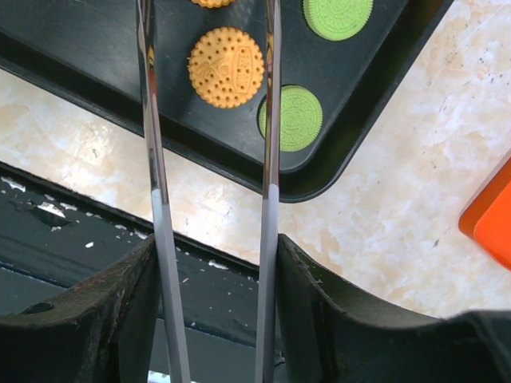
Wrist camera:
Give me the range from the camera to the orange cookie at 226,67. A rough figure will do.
216 mm, roughly.

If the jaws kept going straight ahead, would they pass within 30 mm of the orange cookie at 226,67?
yep

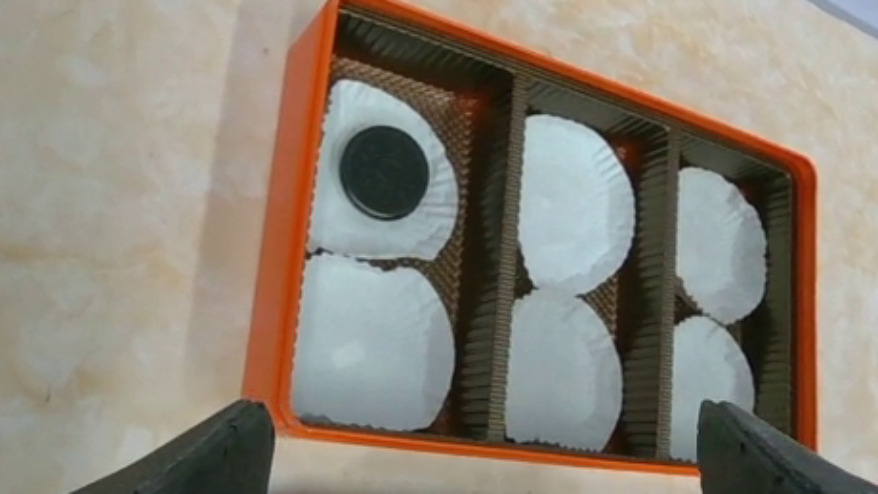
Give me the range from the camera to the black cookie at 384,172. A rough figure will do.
412 mm, roughly.

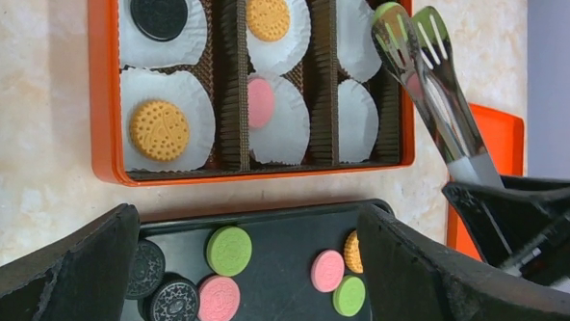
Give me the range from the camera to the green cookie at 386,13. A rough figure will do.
377 mm, roughly.

